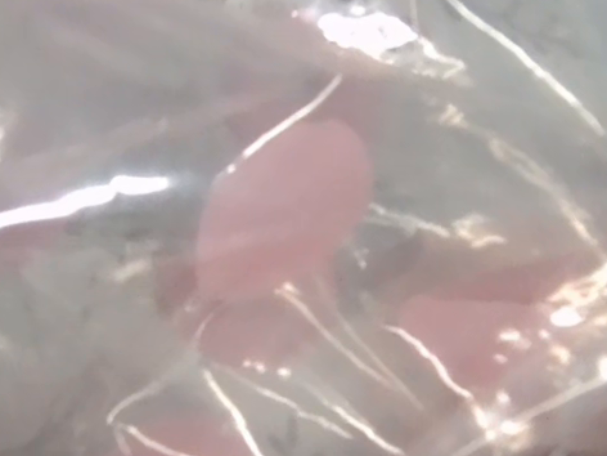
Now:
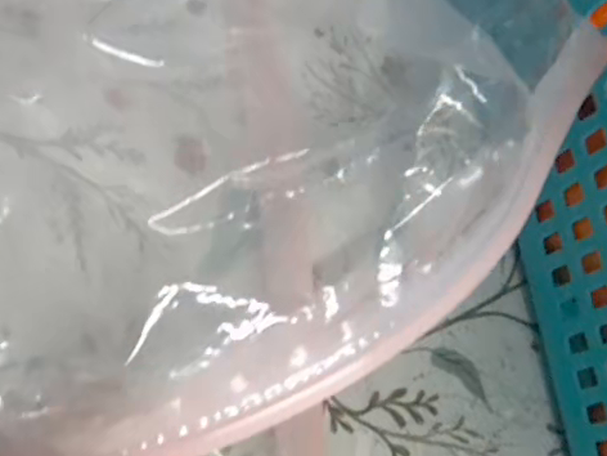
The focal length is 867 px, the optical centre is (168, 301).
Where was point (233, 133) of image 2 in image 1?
out of view
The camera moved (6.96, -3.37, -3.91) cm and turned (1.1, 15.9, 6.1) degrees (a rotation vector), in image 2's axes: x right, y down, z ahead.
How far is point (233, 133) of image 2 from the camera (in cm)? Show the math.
Same point in image 1: out of view, so can't triangulate
Depth ≈ 25.5 cm
